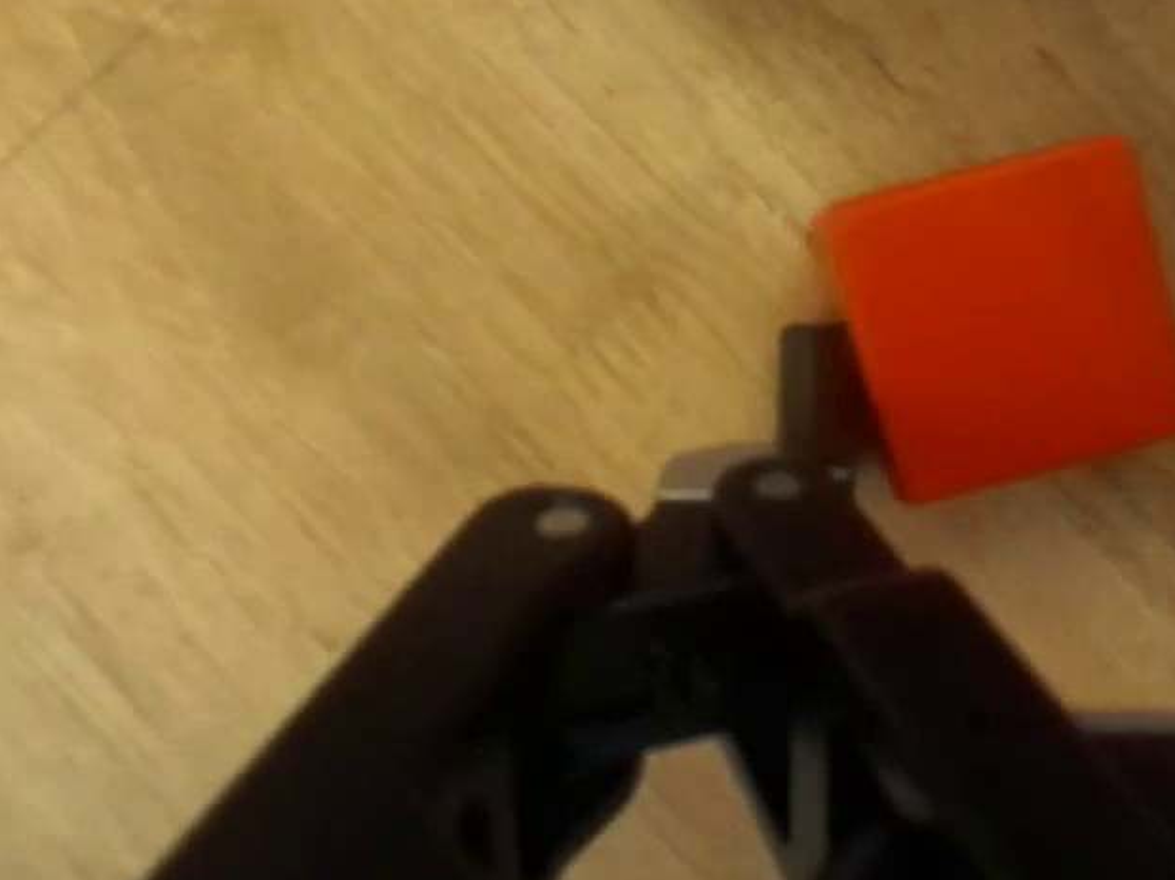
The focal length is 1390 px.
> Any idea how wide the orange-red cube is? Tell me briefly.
Around 3.4 cm across.
